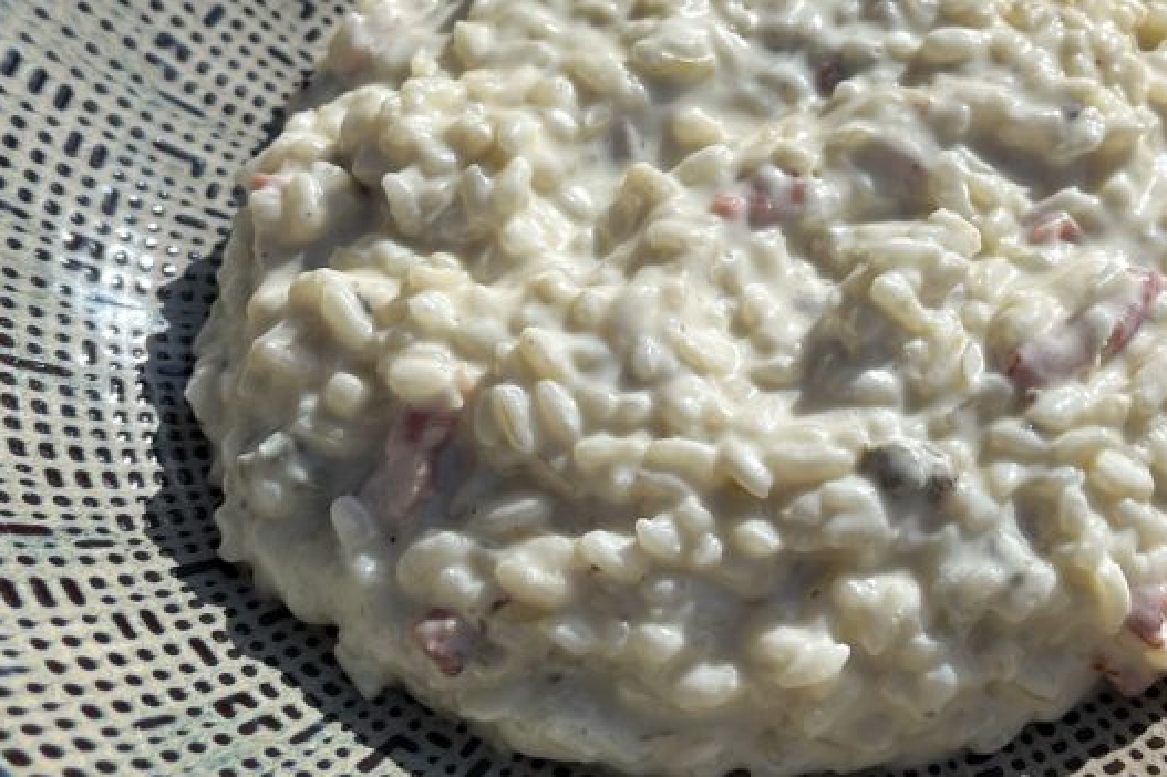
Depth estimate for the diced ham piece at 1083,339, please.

0.391 m

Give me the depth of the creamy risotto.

0.394 m

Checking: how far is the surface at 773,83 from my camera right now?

0.423 m

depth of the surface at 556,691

0.378 m

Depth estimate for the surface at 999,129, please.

0.412 m

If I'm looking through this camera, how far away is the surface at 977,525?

0.379 m

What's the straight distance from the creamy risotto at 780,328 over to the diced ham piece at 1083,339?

0.039 m

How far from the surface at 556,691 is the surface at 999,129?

0.097 m

